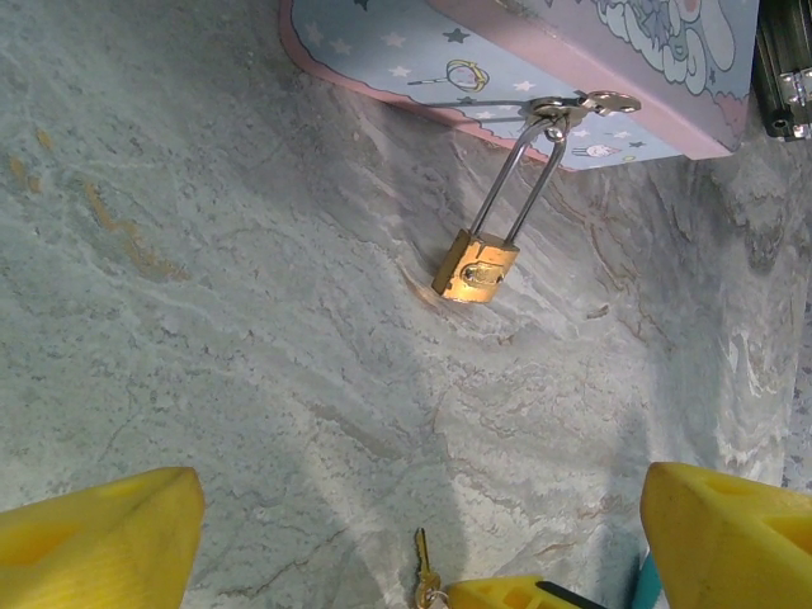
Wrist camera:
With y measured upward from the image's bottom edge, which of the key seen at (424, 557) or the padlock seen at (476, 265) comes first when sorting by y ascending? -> The key
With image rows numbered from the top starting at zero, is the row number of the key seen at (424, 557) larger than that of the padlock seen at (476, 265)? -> Yes
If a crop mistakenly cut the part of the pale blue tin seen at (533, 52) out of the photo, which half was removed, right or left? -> Right
